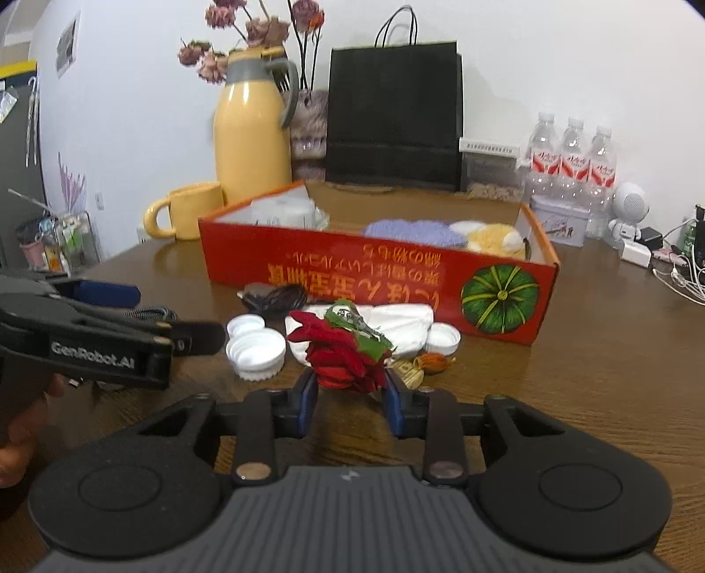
Question: Guess how far point (133,435) is from the lens.
(A) 5.8 centimetres
(B) 2.9 centimetres
(C) 11.6 centimetres
Answer: A

Question: Guess how far point (140,236) is from the lens.
(A) 700.5 centimetres
(B) 212.5 centimetres
(C) 385.8 centimetres
(D) 117.0 centimetres
Answer: D

Question: Guess how far point (317,196) is from the lens.
(A) 86.4 centimetres
(B) 48.9 centimetres
Answer: B

Question: Guess how far point (119,182) is from the lens.
(A) 111.0 centimetres
(B) 181.0 centimetres
Answer: A

